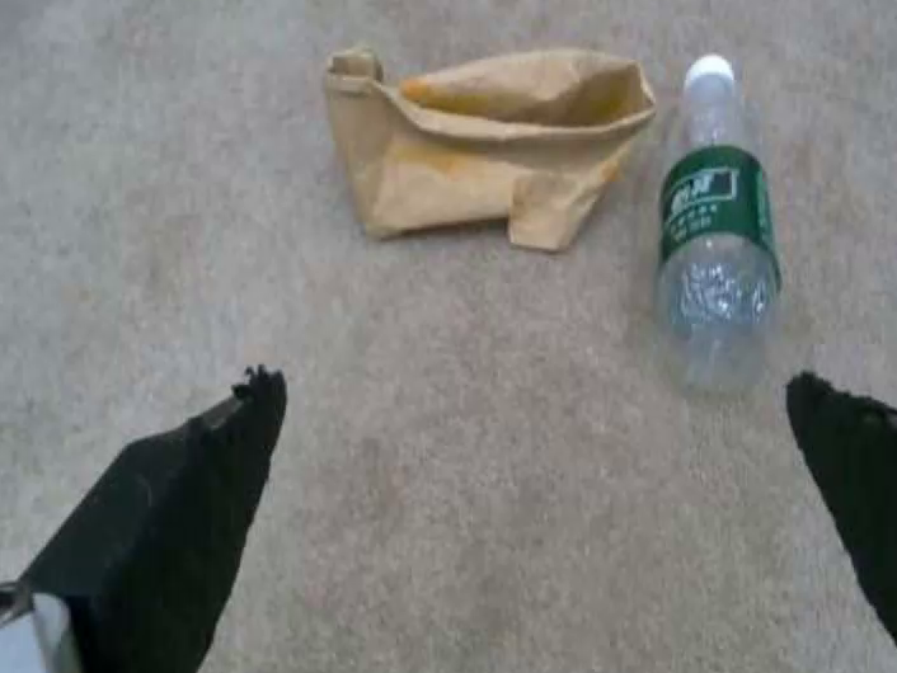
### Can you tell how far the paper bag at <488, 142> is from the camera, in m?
0.363 meters

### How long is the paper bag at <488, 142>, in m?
0.172 meters

